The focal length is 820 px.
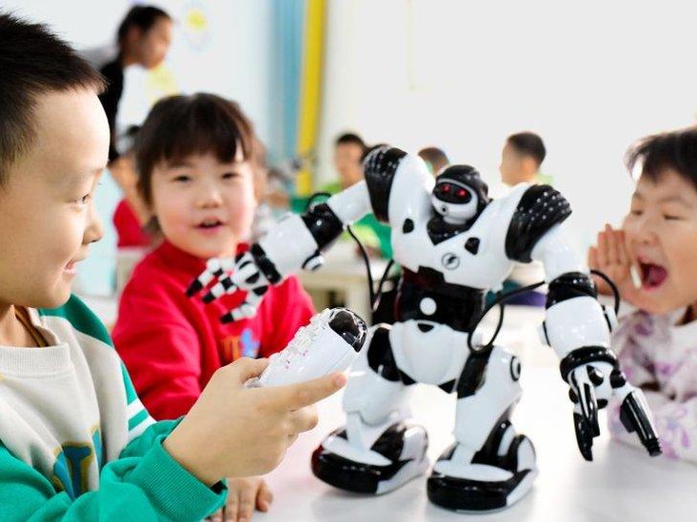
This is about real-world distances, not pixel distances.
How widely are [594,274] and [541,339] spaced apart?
0.12 m

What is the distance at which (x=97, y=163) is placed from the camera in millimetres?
553

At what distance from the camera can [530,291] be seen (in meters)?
0.68

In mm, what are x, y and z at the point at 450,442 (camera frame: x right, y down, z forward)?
(100, 178, 803)

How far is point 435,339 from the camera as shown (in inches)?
27.5

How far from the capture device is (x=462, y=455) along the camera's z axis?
0.70 metres

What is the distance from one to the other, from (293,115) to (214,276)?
3.32m

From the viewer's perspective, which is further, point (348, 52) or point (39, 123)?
point (348, 52)

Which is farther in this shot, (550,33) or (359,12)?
(359,12)

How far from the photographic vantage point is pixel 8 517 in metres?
0.48

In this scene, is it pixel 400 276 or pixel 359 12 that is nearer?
pixel 400 276

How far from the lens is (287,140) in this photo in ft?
13.2

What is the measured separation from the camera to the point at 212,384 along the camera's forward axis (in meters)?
0.51

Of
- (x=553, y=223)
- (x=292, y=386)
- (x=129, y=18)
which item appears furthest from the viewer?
(x=129, y=18)

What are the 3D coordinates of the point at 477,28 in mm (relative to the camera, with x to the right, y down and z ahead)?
(287, -519, 1824)

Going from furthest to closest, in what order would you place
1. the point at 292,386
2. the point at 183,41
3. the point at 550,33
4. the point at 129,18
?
the point at 183,41
the point at 129,18
the point at 550,33
the point at 292,386

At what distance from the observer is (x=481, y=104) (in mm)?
1175

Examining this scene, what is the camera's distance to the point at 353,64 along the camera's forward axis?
12.6ft

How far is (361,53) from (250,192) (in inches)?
116

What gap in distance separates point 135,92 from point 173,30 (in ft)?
1.34

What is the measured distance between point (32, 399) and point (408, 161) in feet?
1.18

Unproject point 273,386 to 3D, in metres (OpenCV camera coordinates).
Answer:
(-0.05, 0.08, 0.50)

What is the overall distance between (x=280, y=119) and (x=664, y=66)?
1938 mm
